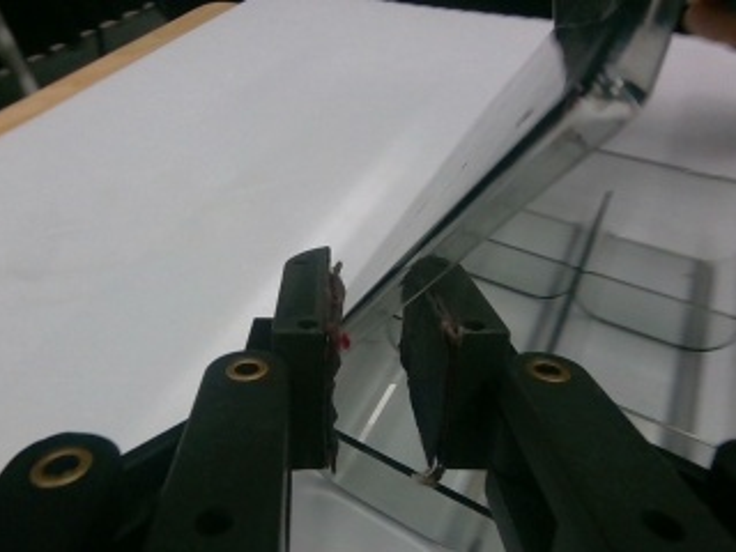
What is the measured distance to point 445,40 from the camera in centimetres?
43.9

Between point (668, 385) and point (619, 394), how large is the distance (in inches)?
0.77

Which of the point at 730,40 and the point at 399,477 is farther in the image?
the point at 730,40

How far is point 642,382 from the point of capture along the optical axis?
206mm

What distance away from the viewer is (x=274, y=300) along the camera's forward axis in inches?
9.38

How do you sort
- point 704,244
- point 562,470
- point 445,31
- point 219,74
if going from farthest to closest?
point 445,31 > point 219,74 > point 704,244 > point 562,470

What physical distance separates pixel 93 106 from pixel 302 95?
16.9cm

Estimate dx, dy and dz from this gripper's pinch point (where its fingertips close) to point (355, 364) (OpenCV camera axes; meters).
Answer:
(-0.005, 0.028, 0.089)

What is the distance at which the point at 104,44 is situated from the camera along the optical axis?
1.475m

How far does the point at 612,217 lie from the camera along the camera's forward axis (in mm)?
259

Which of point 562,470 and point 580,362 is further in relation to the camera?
point 580,362

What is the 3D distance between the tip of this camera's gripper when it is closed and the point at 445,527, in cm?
9.6

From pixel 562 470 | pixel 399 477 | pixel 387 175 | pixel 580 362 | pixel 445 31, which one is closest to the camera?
pixel 562 470

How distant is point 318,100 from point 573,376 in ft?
1.118

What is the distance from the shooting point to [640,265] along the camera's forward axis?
0.251 m

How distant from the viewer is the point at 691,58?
0.401 m

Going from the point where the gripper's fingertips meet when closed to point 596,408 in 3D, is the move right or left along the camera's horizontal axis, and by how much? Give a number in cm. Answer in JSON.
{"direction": "right", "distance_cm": 3.0}

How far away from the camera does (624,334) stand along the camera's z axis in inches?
8.74

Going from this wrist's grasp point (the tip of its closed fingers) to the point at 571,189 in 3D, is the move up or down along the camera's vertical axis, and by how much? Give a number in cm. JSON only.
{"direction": "up", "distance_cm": 5.1}

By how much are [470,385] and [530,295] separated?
0.172 meters

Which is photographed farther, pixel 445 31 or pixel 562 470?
pixel 445 31

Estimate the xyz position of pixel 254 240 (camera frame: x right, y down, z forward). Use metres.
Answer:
(-0.062, -0.019, 0.268)

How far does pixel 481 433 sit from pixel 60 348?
0.696ft

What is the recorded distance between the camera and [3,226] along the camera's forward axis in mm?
280

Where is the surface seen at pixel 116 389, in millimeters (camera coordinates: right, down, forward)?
(-108, 49, 205)

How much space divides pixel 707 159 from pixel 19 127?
0.472 meters

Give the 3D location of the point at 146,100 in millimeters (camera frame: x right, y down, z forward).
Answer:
(-178, -141, 384)
